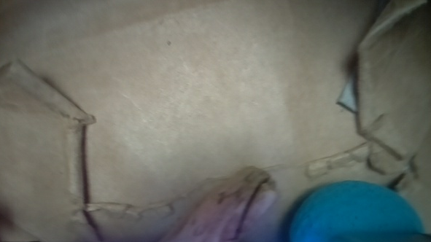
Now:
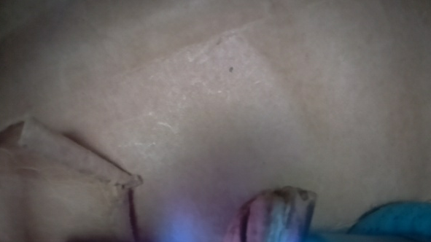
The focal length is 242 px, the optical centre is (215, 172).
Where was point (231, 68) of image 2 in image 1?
[169, 43]
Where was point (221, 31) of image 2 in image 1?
[164, 14]
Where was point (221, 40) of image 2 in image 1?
[163, 20]
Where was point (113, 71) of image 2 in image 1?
[80, 37]
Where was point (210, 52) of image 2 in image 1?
[154, 28]
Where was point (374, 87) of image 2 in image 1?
[277, 65]
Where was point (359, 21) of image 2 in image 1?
[271, 14]
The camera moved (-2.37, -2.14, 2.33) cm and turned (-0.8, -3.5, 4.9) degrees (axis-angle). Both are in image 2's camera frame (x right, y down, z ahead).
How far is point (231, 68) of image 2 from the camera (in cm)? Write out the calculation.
Match in image 1: (169, 43)
Lens distortion: small
With the camera's turn undone = (169, 43) rotated by (0.8, 3.5, -4.9) degrees = (173, 44)
Disparity in x = 173 - 231 = -58 px
Pixels from centre = 173 - 215 = -42 px
Depth = (focal length * move right - pixels from centre * move ahead) / disparity = (242 * (-2.37) - (-42) * 2.33) / (-58) = (-573.54 - (-97.86)) / (-58) = -475.68 / (-58) = 8.2 cm
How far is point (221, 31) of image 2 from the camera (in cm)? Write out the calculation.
Match in image 1: (164, 14)
Lens distortion: too large to triangulate
Estimated depth ~ 7.8 cm
